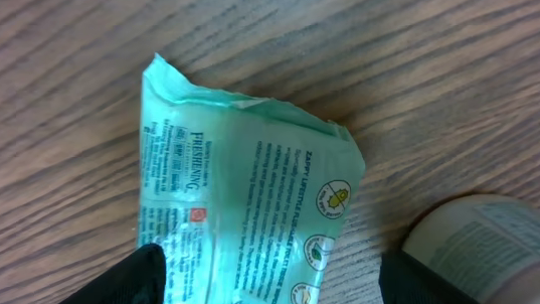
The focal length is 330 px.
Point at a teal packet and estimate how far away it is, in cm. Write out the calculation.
Location: (252, 168)
Edge pixels: (141, 189), (352, 194)
Size in the image = √((352 − 141)² + (194 − 189)²) = 211 px
Actual size ≈ 6.9 cm
Depth = focal length × actual size ÷ size in the image = 330 × 6.9 ÷ 211 = 10.8 cm
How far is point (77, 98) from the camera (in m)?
0.125
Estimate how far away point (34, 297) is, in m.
0.143
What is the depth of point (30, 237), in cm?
13.7
